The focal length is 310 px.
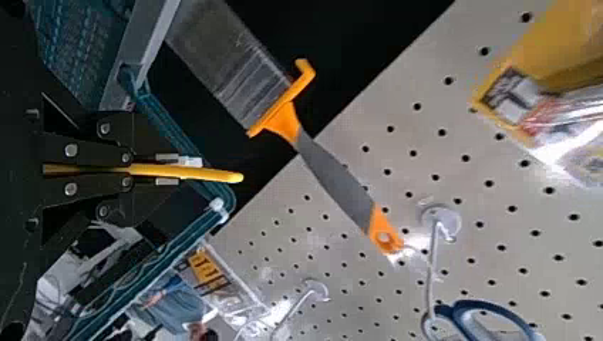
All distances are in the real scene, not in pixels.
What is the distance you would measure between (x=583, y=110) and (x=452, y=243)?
0.569 feet

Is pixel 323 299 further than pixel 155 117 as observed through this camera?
Yes

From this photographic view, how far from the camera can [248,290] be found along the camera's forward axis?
289mm

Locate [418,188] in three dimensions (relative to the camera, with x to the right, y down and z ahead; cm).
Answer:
(10.5, 1.7, 27.7)

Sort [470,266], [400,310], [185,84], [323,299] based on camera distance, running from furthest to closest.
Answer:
1. [185,84]
2. [323,299]
3. [400,310]
4. [470,266]

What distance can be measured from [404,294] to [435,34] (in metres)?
0.261

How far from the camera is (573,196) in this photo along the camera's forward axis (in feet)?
0.762

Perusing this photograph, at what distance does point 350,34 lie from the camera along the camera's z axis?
0.293 metres

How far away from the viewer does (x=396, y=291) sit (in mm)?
337

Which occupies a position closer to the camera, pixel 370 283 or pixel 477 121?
pixel 477 121

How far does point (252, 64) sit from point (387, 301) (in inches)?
11.57

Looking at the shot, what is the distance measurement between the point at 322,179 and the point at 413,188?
102mm

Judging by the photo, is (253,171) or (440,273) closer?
(440,273)

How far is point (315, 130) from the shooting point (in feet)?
1.113

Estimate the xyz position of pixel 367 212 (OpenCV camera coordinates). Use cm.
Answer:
(4.7, 3.1, 22.3)

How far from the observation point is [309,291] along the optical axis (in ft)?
1.233

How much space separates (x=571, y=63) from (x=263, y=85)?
0.540 feet

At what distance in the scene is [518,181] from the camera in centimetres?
24.3

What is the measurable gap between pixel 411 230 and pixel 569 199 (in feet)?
0.405

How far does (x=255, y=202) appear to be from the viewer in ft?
1.200

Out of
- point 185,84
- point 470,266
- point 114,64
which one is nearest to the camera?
point 114,64

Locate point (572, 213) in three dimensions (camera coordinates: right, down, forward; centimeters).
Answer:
(21.1, 3.5, 23.7)

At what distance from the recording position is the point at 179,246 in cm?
19.7
